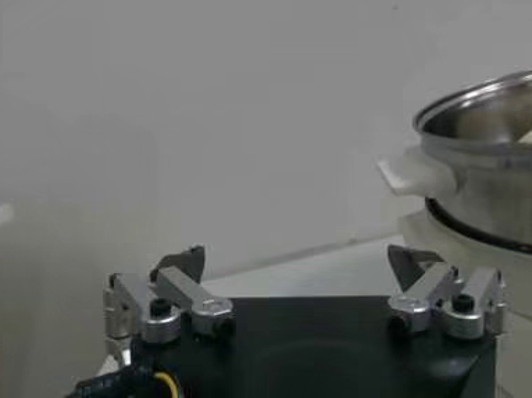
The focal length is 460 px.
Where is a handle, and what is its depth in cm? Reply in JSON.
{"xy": [416, 174], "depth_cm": 34.3}
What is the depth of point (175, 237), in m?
0.72
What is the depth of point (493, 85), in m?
0.47
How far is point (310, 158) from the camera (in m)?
0.68
